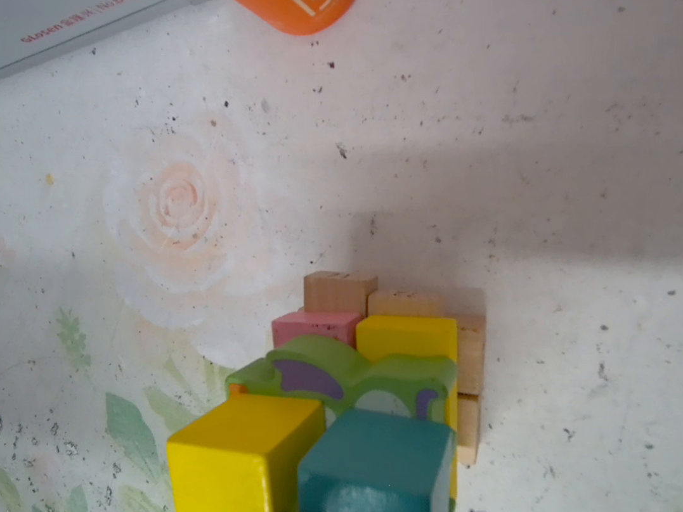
How far back from the lens is the spot at (85, 78) in cm? Format: JSON
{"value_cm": 22.8}
Determine whether the spot at (177, 495) is located at a distance greater than 6 cm from the camera. Format: JSON
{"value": true}
How do the spot at (544, 506) and the spot at (0, 388) compare, which is closer to the camera? Format: JSON
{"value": "spot at (544, 506)"}
What's the distance from my viewpoint to the spot at (539, 248) in cm? Format: JSON
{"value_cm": 14.9}
what depth is the spot at (583, 367) at
Answer in cm. Format: JSON
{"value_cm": 14.6}
